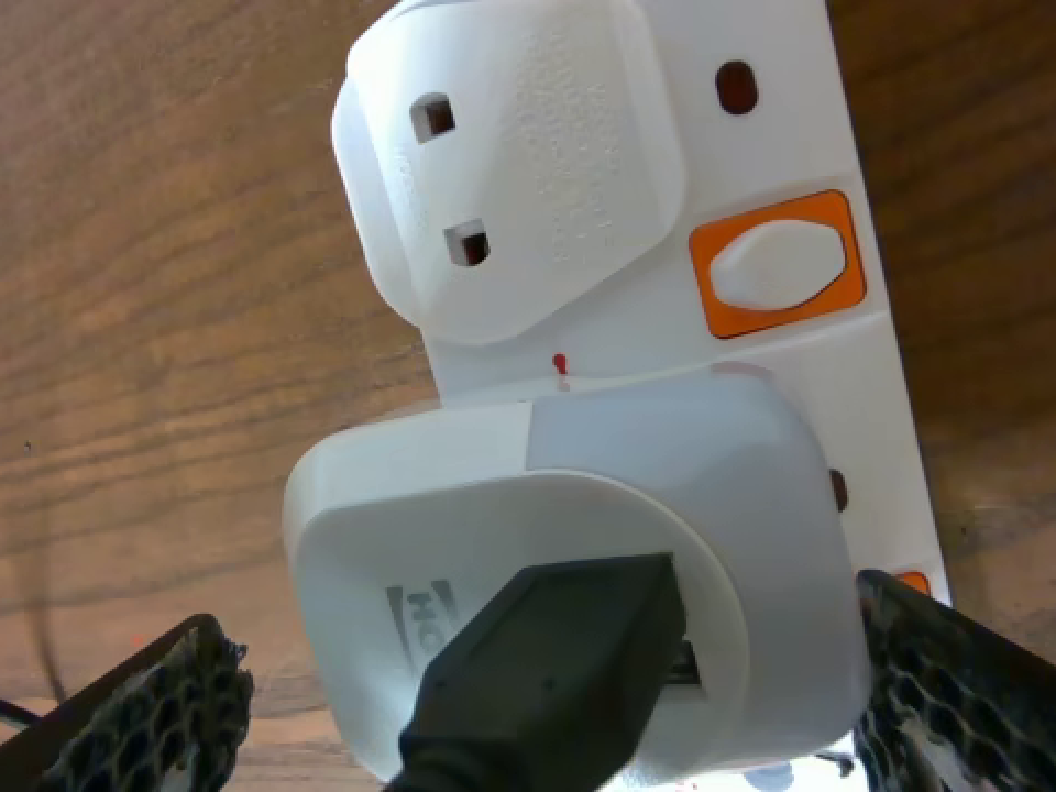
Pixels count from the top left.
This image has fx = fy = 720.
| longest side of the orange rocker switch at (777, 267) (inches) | 0.9 |
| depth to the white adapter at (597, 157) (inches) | 3.7 |
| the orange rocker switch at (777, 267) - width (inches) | 0.6 |
